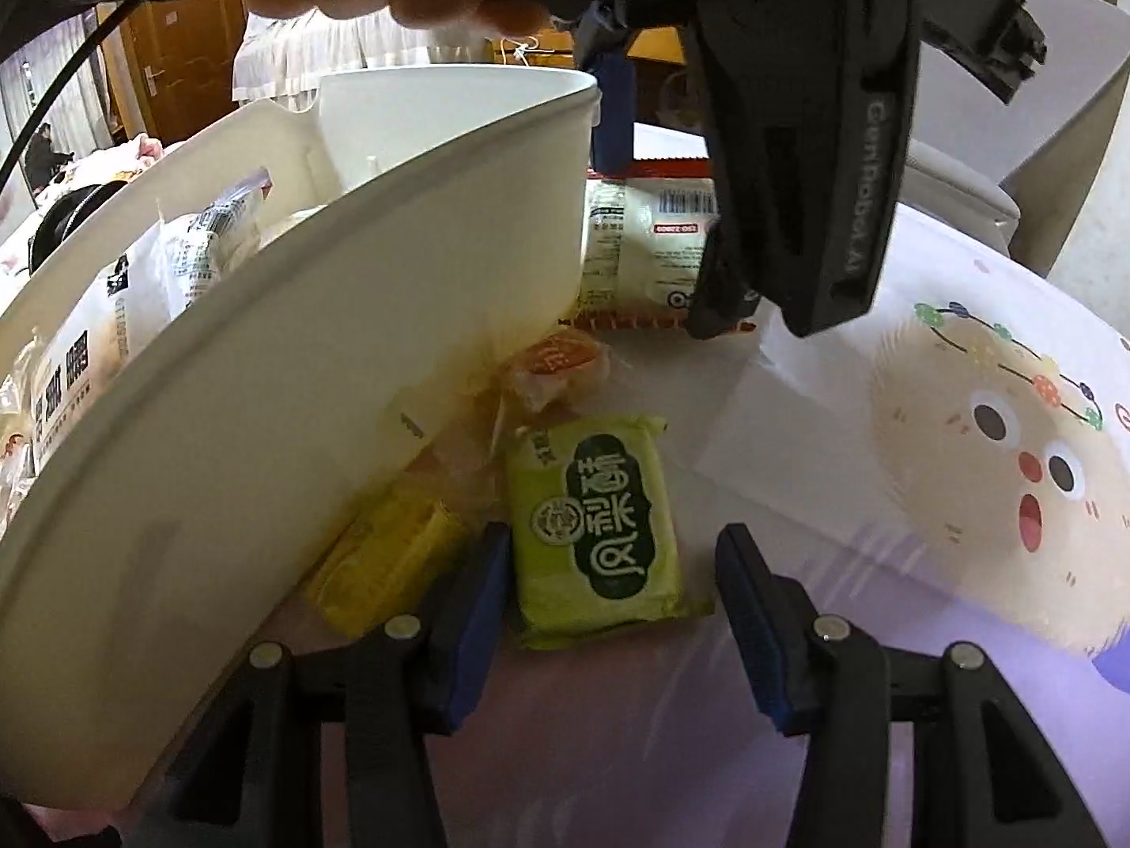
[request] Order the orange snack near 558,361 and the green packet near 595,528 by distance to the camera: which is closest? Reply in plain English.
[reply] Out of the orange snack near 558,361 and the green packet near 595,528, closest to the camera is the green packet.
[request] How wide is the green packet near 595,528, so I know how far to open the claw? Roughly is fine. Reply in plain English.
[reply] To grasp the green packet near 595,528, the gripper must open about 4 centimetres.
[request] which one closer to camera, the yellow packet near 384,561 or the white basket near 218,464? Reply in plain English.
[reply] Of the yellow packet near 384,561 and the white basket near 218,464, nearest the camera position is the white basket.
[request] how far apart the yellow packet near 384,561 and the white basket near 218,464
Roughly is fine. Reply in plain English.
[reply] A string stretched from the yellow packet near 384,561 to the white basket near 218,464 would measure 5 centimetres.
